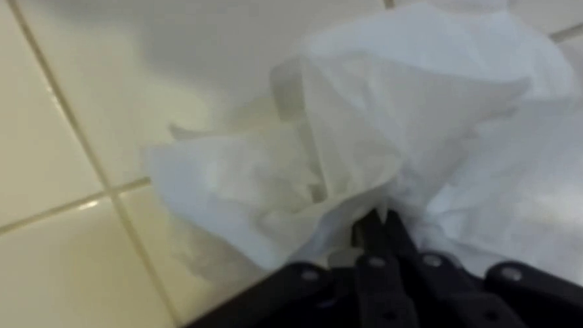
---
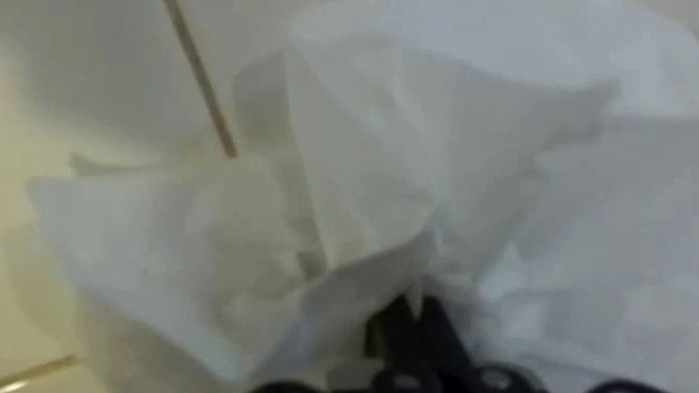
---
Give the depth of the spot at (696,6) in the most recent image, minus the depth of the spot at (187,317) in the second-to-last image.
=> -2.9 centimeters
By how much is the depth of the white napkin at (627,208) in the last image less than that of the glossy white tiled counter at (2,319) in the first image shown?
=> 2.7 centimeters
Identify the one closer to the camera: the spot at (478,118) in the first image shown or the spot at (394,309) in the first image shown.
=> the spot at (394,309) in the first image shown
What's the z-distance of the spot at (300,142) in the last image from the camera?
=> 15.7 centimeters
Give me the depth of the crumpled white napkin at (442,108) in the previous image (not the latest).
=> 15.0 centimeters
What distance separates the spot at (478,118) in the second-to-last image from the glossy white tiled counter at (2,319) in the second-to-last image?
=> 19.5 centimeters
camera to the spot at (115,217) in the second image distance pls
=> 16.2 centimeters
